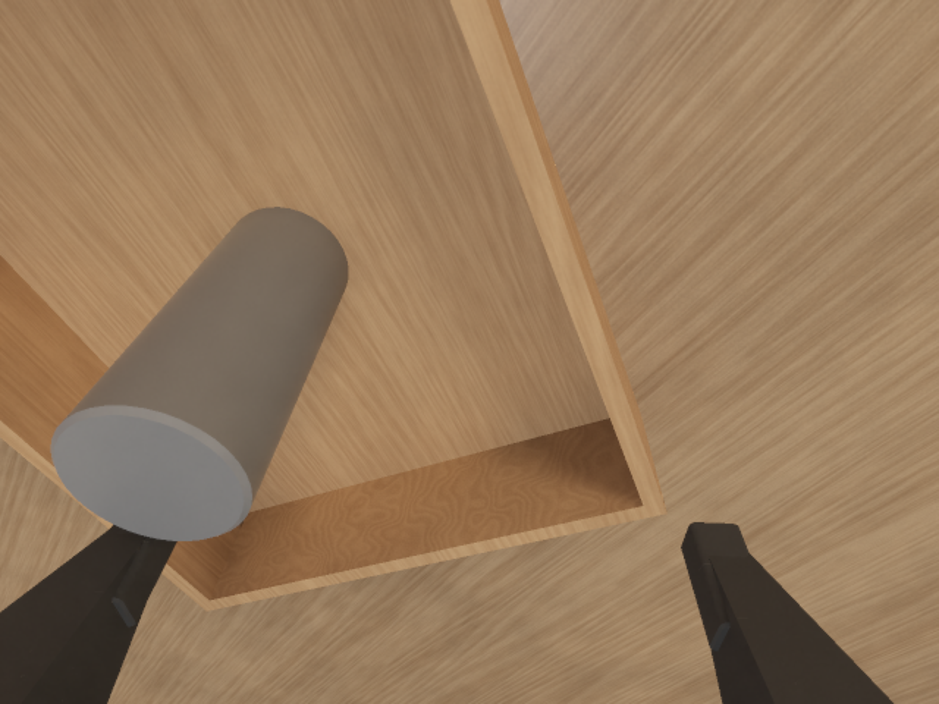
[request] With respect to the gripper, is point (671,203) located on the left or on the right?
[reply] right
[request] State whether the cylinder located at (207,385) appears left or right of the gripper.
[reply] left
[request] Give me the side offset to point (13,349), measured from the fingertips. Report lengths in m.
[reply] left 0.126 m
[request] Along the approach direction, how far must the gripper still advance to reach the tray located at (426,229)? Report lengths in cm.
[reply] 7.2 cm
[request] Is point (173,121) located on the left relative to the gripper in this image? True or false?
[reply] true
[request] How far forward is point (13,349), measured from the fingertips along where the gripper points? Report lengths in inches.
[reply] 2.1 in
